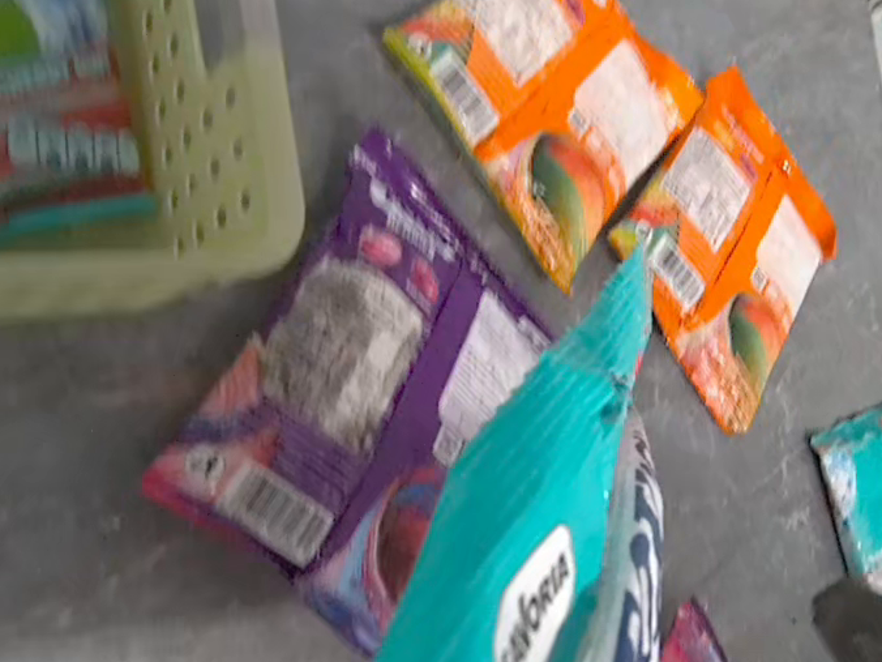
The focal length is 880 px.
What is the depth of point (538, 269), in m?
0.427
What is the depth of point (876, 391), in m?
0.622
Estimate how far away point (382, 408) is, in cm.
32.3
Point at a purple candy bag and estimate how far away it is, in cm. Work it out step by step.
Location: (398, 345)
Edges: (266, 553), (469, 237)
Apparent span = sqrt((469 - 266)^2 + (553 - 237)^2) = 376 px
True span ≈ 14.8 cm
Distance from the camera = focal length * true span / apparent span = 880 * 14.8 / 376 = 34.6 cm
